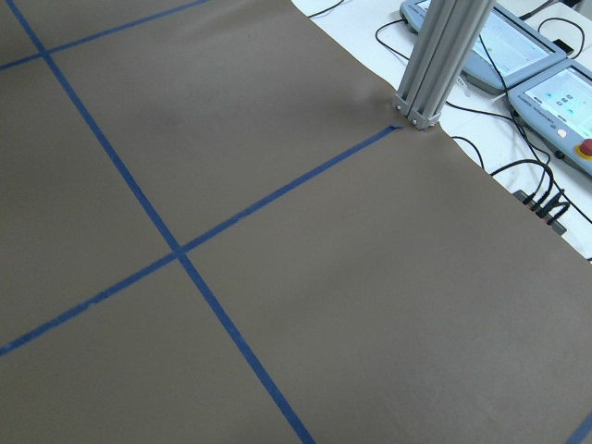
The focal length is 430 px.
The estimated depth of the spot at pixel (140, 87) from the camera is 24.1 inches.
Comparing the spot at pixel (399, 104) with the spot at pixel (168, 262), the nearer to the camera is the spot at pixel (168, 262).
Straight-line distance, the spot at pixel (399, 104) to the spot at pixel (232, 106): 9.4 inches.
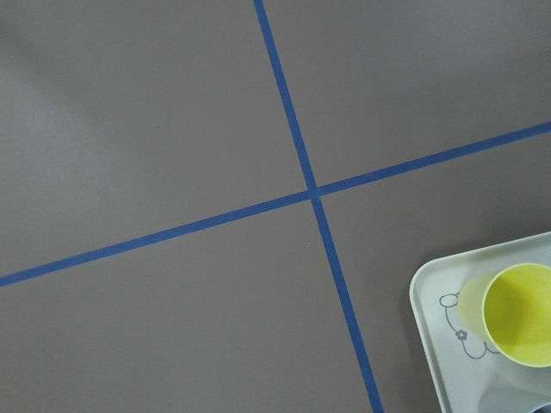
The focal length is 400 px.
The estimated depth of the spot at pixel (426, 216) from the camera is 16.0 inches.
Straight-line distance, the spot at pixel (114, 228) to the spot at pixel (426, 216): 12.9 inches.
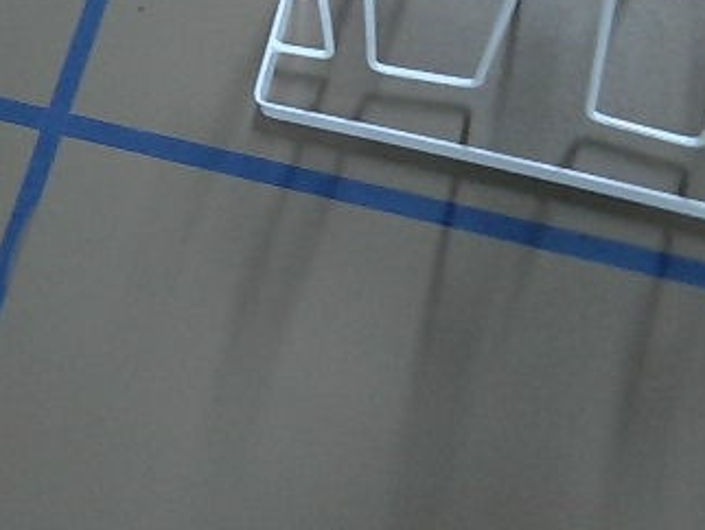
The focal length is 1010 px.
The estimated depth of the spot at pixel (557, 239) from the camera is 15.4 inches.
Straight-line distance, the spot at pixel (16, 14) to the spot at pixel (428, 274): 8.3 inches.
